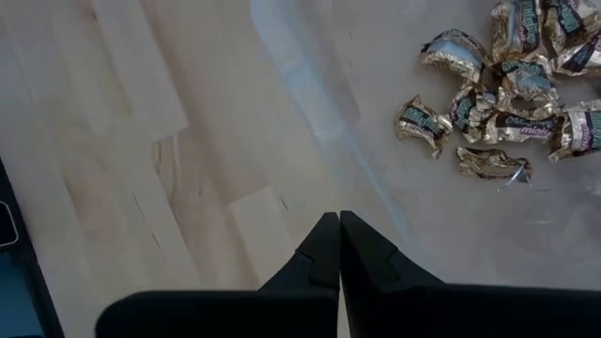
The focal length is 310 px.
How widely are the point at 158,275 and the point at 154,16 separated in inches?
9.35

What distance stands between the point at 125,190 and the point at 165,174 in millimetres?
44

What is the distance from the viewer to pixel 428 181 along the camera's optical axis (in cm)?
24.2

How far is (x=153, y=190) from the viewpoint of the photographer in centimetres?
27.7

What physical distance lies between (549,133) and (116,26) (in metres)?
0.382

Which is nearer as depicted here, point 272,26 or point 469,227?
point 469,227

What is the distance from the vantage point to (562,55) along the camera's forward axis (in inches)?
8.79

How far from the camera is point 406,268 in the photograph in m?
0.065

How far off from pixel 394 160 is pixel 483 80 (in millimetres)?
92

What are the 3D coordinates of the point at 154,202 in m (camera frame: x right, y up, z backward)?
(-0.136, -0.029, -0.277)

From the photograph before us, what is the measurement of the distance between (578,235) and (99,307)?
0.409m

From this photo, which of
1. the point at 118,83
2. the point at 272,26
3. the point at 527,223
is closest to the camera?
the point at 527,223

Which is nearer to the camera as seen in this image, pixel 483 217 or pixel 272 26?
pixel 483 217

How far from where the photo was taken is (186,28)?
275mm

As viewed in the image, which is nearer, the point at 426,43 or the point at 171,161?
the point at 426,43

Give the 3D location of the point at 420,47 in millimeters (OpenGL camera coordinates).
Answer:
(94, 99, -245)

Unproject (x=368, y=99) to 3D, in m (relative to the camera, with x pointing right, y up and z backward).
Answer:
(0.053, 0.059, -0.250)

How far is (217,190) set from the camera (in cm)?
26.8

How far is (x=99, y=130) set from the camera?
286mm

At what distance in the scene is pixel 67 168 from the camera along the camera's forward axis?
291mm

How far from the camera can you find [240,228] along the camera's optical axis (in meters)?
0.264

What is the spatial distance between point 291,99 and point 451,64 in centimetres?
13.1

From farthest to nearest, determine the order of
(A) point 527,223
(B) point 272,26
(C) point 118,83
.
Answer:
(C) point 118,83, (B) point 272,26, (A) point 527,223
